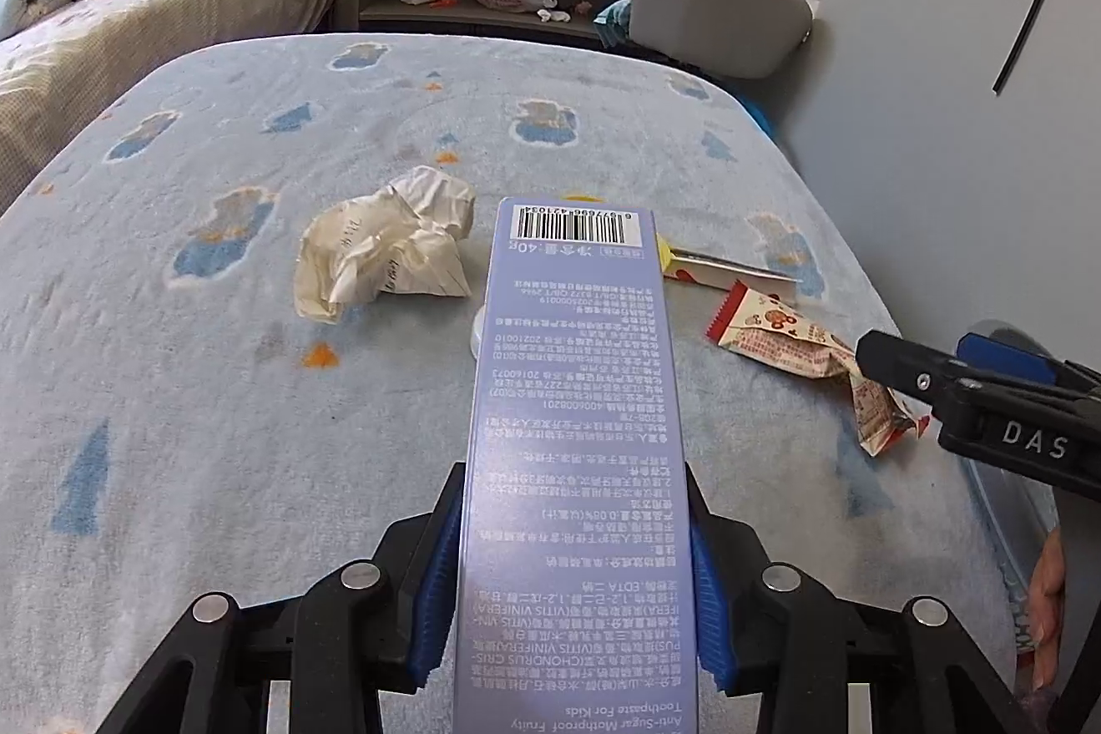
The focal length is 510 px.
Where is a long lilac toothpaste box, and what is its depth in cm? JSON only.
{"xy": [573, 615], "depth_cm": 8.0}
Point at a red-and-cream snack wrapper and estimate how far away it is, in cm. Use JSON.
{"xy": [755, 325], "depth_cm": 24.2}
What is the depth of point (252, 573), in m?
0.137
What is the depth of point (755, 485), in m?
0.198
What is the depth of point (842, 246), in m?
0.341
